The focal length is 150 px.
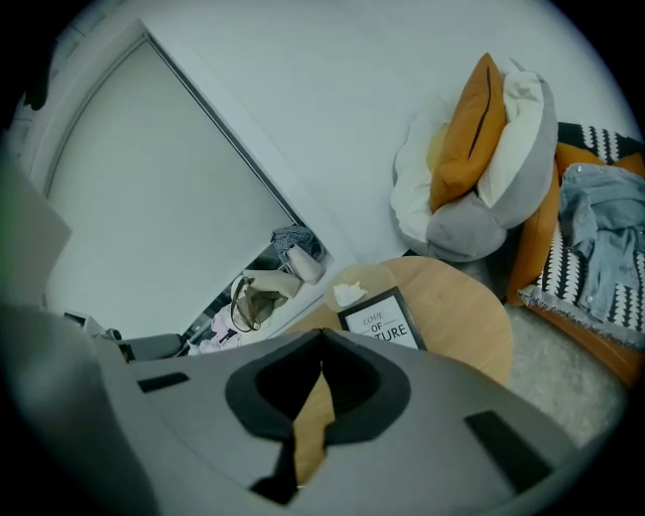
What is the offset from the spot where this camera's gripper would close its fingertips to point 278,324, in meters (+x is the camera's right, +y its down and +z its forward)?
(-0.233, 0.330, 0.696)

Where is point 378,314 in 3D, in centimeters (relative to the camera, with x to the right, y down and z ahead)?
(12.3, 12.7, 30.5)

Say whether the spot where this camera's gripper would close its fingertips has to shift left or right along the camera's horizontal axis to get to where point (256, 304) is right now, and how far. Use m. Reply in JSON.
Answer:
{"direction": "left", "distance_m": 0.344}

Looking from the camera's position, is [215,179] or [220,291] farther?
[220,291]

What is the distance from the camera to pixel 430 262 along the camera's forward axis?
398 mm

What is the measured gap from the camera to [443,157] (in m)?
0.279

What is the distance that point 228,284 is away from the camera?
3.007 feet

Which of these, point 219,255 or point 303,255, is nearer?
point 303,255

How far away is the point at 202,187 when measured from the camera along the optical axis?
0.669 meters

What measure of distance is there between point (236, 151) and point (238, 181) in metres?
0.170

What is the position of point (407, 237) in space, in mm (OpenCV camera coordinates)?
(365, -79, 593)

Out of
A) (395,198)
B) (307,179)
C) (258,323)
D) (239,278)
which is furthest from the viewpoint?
(239,278)

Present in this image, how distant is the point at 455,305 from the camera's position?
0.276 metres

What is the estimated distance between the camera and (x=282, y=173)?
1.849ft

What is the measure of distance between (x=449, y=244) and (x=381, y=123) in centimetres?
68.5

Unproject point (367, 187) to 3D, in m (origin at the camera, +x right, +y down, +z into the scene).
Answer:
(0.229, -0.339, 0.704)

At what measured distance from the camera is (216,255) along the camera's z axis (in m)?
0.825

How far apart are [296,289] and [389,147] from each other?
0.905 metres

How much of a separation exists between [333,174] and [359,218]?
24.9 centimetres

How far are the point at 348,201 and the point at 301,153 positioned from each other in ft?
0.974

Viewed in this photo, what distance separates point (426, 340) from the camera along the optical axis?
26.8 centimetres

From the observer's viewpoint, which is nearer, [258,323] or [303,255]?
[303,255]

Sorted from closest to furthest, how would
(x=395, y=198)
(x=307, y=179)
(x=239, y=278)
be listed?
(x=307, y=179), (x=395, y=198), (x=239, y=278)

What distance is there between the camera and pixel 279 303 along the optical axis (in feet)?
2.741

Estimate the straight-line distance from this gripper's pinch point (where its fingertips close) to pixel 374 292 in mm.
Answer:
286

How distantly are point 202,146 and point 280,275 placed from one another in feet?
2.724

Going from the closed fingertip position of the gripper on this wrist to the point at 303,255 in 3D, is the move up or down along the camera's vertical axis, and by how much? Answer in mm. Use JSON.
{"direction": "up", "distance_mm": 56}
